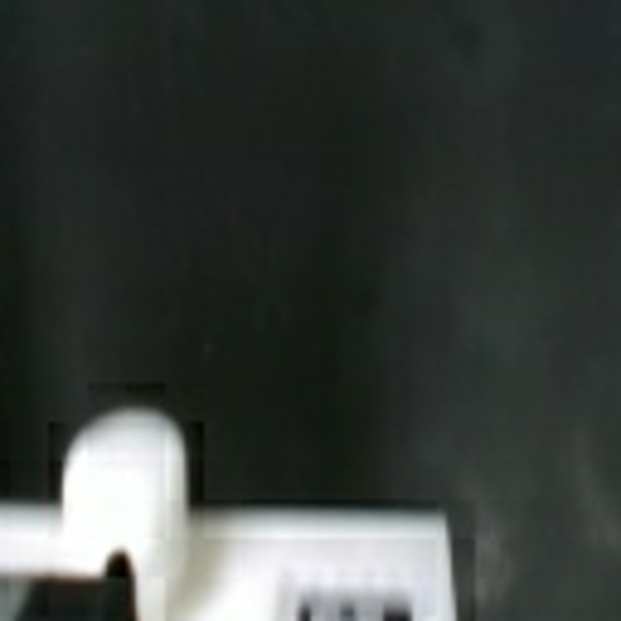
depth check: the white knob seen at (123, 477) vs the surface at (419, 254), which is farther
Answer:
the surface at (419, 254)
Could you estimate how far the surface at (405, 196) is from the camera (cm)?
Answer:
18.4cm
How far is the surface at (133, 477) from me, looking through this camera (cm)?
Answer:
13.1cm
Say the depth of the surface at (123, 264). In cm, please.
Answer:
19.3cm
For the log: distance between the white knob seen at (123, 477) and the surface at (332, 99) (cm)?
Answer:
7.4cm
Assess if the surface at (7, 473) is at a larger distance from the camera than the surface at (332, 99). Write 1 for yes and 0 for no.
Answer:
1
